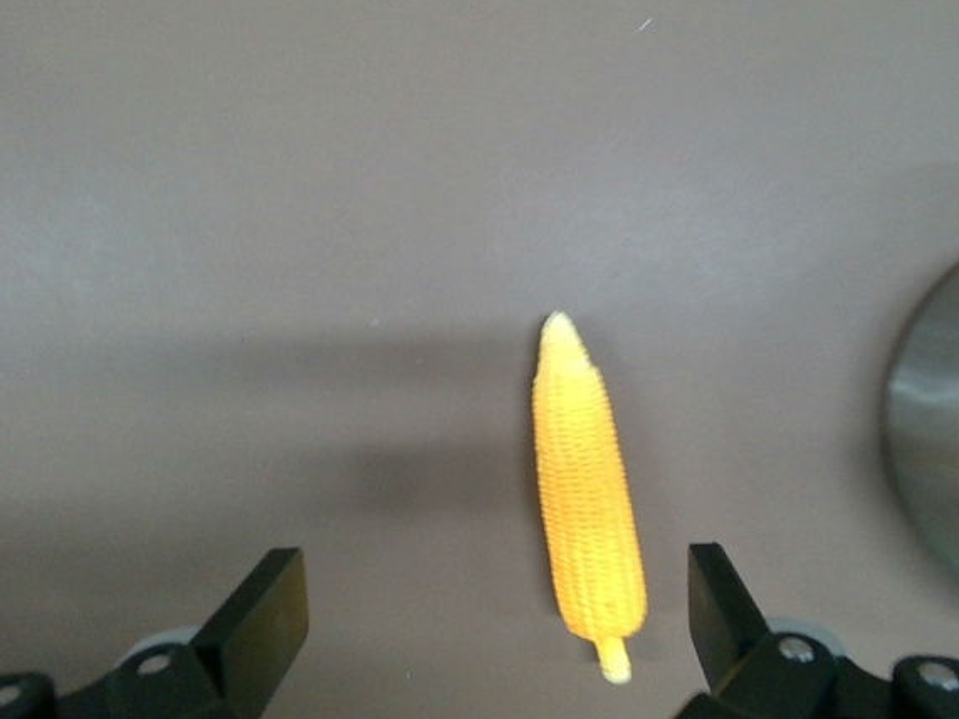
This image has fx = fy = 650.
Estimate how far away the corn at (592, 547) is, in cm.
35.8
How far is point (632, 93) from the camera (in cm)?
36.7
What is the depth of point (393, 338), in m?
0.373
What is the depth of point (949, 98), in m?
0.368
